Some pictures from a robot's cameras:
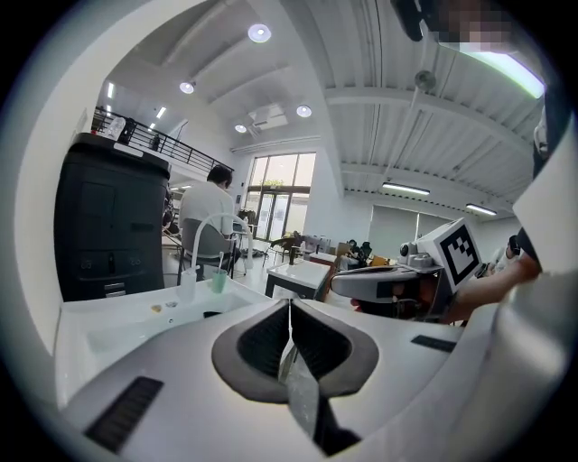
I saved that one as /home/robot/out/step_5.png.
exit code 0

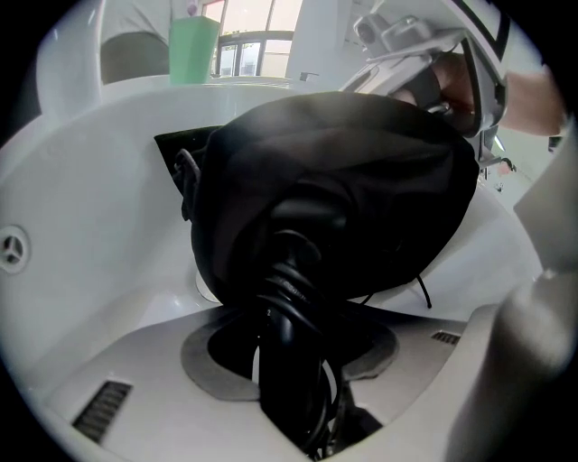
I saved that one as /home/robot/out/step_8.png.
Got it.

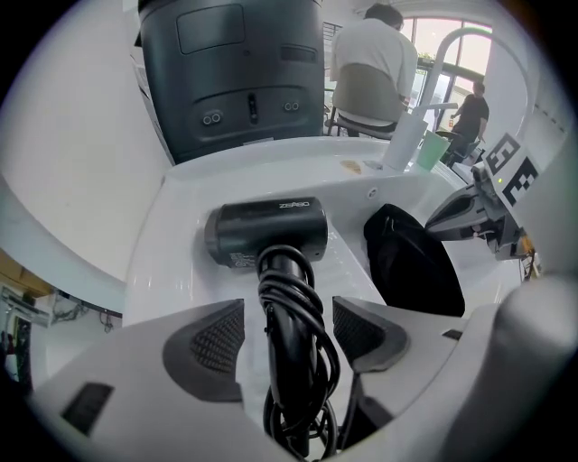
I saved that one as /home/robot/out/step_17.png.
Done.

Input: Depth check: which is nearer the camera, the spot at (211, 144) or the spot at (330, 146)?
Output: It looks like the spot at (330, 146) is nearer.
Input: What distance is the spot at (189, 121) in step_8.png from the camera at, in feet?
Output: 0.4 feet or so.
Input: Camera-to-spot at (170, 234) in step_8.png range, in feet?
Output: 0.4 feet, roughly.
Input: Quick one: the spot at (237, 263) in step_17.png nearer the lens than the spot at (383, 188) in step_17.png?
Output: Yep.
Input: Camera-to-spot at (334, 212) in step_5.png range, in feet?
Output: 15.3 feet.
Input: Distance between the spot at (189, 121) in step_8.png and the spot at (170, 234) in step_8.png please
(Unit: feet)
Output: They're about 0.4 feet apart.
